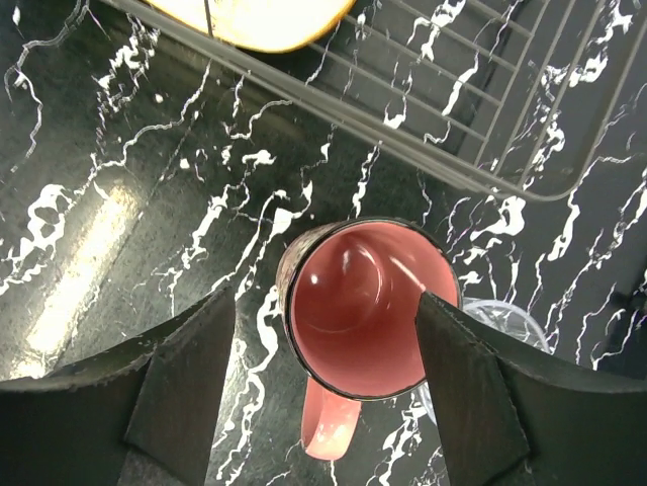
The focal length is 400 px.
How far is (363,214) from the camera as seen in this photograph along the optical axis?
0.306 metres

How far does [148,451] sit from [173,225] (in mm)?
224

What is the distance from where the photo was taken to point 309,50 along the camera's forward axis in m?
0.296

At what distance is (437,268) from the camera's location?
19.9 centimetres

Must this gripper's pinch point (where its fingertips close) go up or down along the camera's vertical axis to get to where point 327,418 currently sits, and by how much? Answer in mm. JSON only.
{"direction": "down", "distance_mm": 65}

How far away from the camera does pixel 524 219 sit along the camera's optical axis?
0.329 m

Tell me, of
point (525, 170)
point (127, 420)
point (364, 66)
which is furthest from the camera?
point (525, 170)

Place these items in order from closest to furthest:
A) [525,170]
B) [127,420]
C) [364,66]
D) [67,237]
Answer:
[127,420] → [67,237] → [364,66] → [525,170]

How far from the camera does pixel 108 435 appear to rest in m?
0.065

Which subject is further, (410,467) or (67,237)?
(410,467)

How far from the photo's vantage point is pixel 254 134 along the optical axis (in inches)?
11.43

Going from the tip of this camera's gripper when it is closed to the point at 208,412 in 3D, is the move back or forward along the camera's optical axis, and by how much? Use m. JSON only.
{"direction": "back", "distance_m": 0.033}

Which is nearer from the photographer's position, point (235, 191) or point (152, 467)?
point (152, 467)

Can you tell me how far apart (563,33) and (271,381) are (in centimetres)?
37.3

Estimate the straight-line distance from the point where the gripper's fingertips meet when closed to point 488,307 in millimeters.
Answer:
129

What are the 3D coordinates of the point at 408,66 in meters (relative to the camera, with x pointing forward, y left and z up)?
(0.309, -0.064, 0.142)

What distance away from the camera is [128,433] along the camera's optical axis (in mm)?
72

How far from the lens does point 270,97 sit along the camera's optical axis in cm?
29.2

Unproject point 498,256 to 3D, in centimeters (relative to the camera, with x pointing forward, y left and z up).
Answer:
(32.6, -14.1, -0.8)

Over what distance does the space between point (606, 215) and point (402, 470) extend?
10.93 inches

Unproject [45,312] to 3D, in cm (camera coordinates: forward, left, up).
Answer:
(26.9, 19.4, -4.5)

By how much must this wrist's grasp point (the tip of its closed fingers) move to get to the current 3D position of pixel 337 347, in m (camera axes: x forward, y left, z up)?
(0.107, -0.008, -0.046)

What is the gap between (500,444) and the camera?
2.99 inches

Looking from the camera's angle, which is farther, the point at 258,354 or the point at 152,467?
the point at 258,354

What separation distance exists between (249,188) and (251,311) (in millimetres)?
90

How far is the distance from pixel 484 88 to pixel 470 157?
0.190ft

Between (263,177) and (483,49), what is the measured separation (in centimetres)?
20.8
